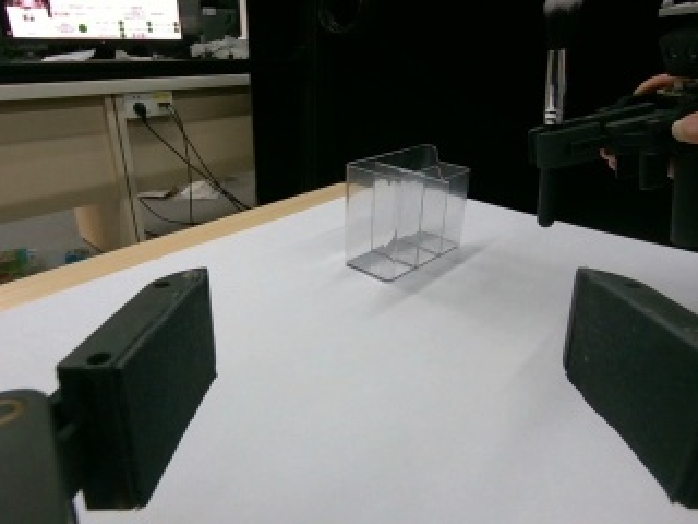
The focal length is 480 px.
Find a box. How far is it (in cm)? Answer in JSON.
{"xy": [406, 188], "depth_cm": 41.5}
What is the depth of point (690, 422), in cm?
7.0
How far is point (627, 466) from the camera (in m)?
0.26
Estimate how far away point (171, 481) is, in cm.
24.3
